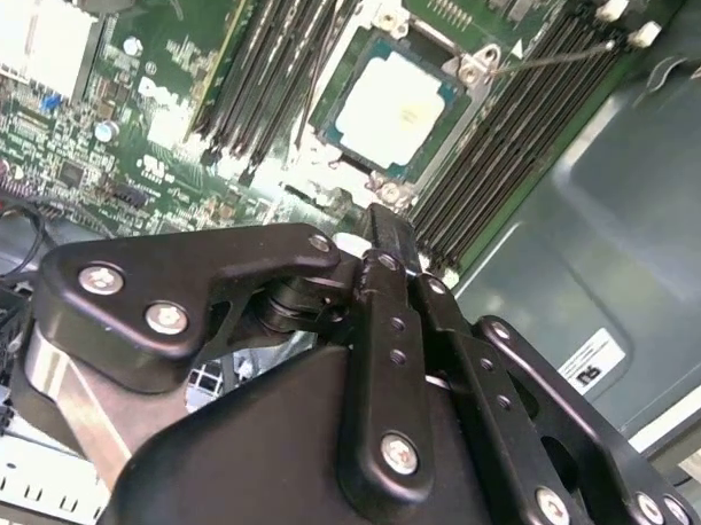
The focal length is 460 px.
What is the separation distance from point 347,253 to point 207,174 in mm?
147

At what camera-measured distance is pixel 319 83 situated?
8.71 inches

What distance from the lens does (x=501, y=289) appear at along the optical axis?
0.787 ft

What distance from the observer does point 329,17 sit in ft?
0.681

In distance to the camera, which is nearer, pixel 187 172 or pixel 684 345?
pixel 684 345

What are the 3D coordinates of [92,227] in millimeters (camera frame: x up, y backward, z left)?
(20, -261, 150)

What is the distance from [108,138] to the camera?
227 millimetres

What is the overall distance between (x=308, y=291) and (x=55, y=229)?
238 millimetres

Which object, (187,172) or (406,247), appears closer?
(406,247)

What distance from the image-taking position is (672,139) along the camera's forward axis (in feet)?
0.601

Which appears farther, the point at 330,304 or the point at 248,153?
the point at 248,153

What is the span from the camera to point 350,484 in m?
0.060

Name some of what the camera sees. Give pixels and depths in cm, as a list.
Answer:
- cpu (397,107): 22.1 cm

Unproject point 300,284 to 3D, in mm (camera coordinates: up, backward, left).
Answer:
(-5, -109, 12)

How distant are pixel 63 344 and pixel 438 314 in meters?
0.081

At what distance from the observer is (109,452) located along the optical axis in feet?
0.206

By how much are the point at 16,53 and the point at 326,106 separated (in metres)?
0.146

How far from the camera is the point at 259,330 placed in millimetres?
107
